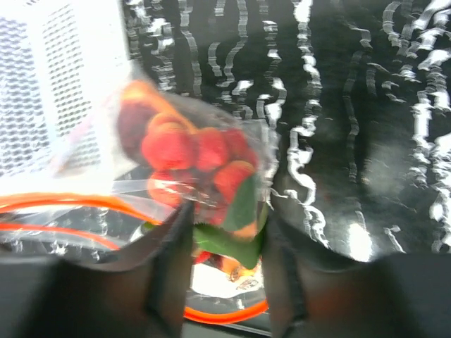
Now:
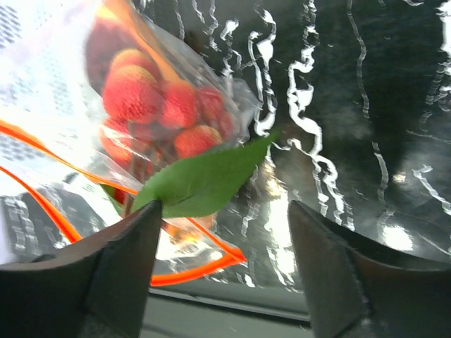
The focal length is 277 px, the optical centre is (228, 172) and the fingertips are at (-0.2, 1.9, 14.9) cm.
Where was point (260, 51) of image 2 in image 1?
[268, 111]
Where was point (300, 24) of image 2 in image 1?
[306, 96]
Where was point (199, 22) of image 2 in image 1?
[215, 75]
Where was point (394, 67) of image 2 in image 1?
[378, 145]
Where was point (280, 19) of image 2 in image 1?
[289, 88]
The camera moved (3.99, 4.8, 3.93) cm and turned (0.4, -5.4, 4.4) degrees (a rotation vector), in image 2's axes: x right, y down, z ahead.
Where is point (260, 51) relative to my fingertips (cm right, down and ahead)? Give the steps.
Same point in image 1: (268, 111)
Lens distortion: small
With the camera's turn undone = (268, 111) rotated by (-0.4, 5.4, -4.4) degrees = (290, 108)
Parallax in y = 108 - 51 = 57 px
Pixels from centre = 108 - 172 = -64 px
Depth = (focal length * move down - pixels from centre * move ahead) / parallax = (277 * 4.8 - (-64) * 3.93) / 57 = (1329.6 - (-251.52)) / 57 = 1581.12 / 57 = 27.7 cm
Right of the camera = (x - centre x) * depth / focal length = (260 - 228) * 27.7 / 277 = 3.2 cm
Down from the camera = (y - centre y) * depth / focal length = (51 - 172) * 27.7 / 277 = -12.1 cm
From the fingertips = (right, down, depth) - fingertips = (3.2, -12.1, 27.7) - (-0.2, 1.9, 14.9) = (3.4, -14.0, 12.8) cm
Would closing now pinch that exact spot? no
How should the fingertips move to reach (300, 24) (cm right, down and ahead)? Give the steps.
Same point in image 1: (306, 96)
Lens distortion: small
With the camera's turn undone = (306, 96) rotated by (-0.4, 5.4, -4.4) degrees = (329, 89)
Parallax in y = 89 - 24 = 65 px
Pixels from centre = 89 - 172 = -83 px
Depth = (focal length * move down - pixels from centre * move ahead) / parallax = (277 * 4.8 - (-83) * 3.93) / 65 = (1329.6 - (-326.19)) / 65 = 1655.79 / 65 = 25.5 cm
Right of the camera = (x - centre x) * depth / focal length = (300 - 228) * 25.5 / 277 = 6.6 cm
Down from the camera = (y - centre y) * depth / focal length = (24 - 172) * 25.5 / 277 = -13.6 cm
From the fingertips = (right, down, depth) - fingertips = (6.6, -13.6, 25.5) - (-0.2, 1.9, 14.9) = (6.8, -15.5, 10.6) cm
Would closing now pinch that exact spot? no
